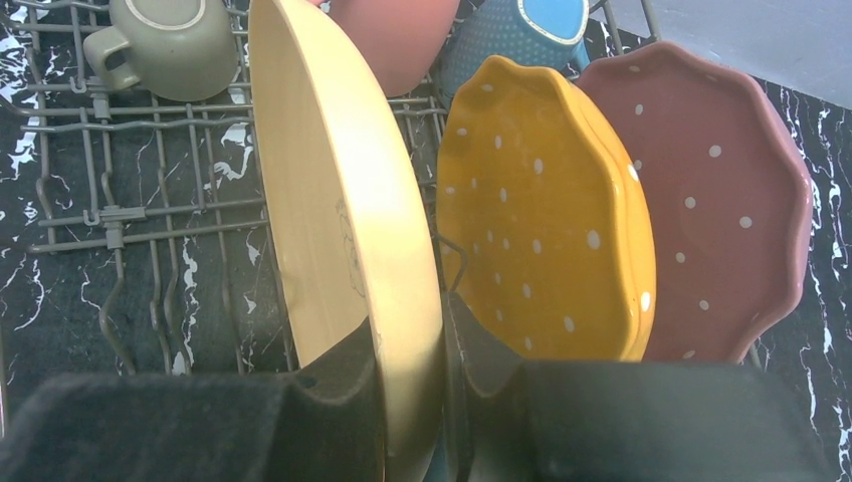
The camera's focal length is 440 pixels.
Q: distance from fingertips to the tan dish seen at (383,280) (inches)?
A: Close to 2in.
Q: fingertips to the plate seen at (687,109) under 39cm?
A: yes
